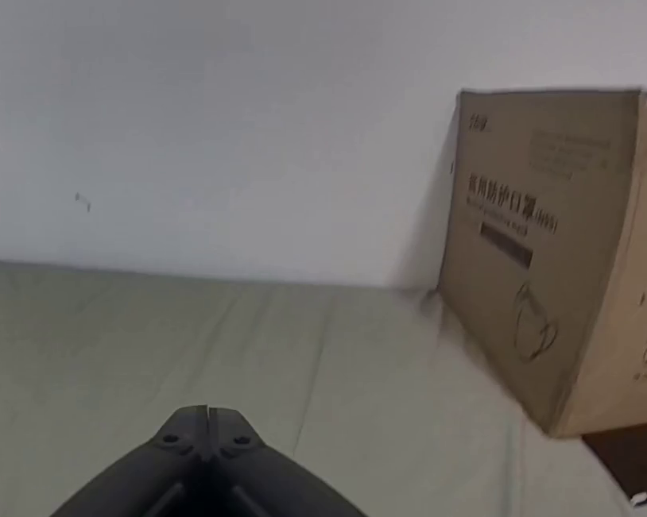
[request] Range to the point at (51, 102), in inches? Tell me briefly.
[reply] The camera sees the point at (51, 102) at a depth of 36.6 in.
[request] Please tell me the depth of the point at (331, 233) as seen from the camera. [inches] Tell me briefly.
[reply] The point at (331, 233) is at a depth of 44.7 in.
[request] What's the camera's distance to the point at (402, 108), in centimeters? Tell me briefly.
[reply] The distance between the lens and the point at (402, 108) is 105.9 cm.
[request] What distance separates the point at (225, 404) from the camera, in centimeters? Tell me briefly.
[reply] The point at (225, 404) has a depth from the camera of 62.8 cm.
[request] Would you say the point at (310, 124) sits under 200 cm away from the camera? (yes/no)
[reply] Yes.
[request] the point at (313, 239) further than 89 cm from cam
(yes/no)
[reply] Yes.
